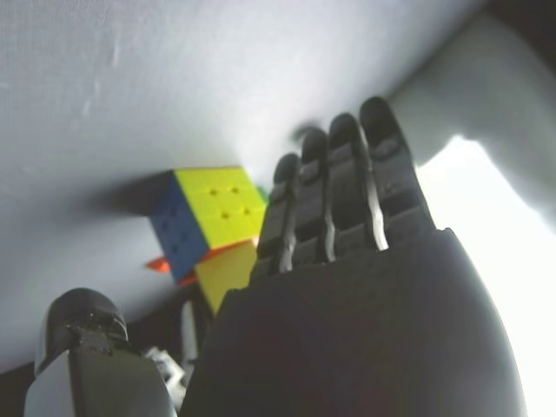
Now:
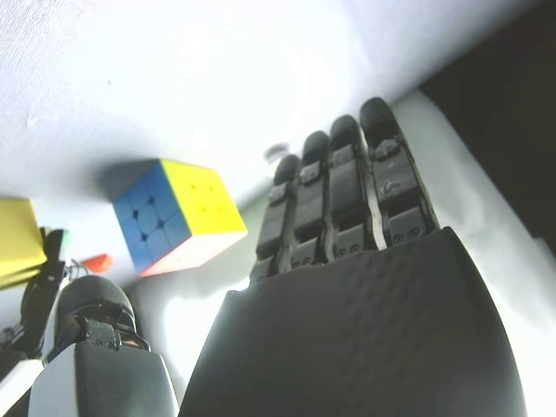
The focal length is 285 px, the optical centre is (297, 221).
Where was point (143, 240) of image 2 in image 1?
[174, 251]
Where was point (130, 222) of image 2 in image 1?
[163, 234]
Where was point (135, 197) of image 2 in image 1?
[162, 209]
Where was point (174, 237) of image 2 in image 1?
[196, 249]
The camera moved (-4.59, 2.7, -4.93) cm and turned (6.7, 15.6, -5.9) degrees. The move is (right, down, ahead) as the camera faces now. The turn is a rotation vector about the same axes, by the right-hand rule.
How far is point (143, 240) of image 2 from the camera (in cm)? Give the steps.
In image 1: (174, 251)
Lens distortion: small
With the camera's turn undone = (174, 251) rotated by (-6.7, -15.6, 5.9) degrees = (58, 274)
Parallax in x = 58 − 143 = -85 px
Pixels from centre = 58 − 297 = -239 px
Depth = (focal length × move right − pixels from centre × move ahead) / parallax = (285 × (-4.59) − (-239) × (-4.93)) / (-85) = (-1308.15 − 1178.27) / (-85) = -2486.42 / (-85) = 29.3 cm
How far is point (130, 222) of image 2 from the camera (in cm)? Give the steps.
In image 1: (163, 234)
Lens distortion: small
With the camera's turn undone = (163, 234) rotated by (-6.7, -15.6, 5.9) degrees = (46, 252)
Parallax in x = 46 − 130 = -84 px
Pixels from centre = 46 − 297 = -251 px
Depth = (focal length × move right − pixels from centre × move ahead) / parallax = (285 × (-4.59) − (-251) × (-4.93)) / (-84) = (-1308.15 − 1237.43) / (-84) = -2545.58 / (-84) = 30.3 cm
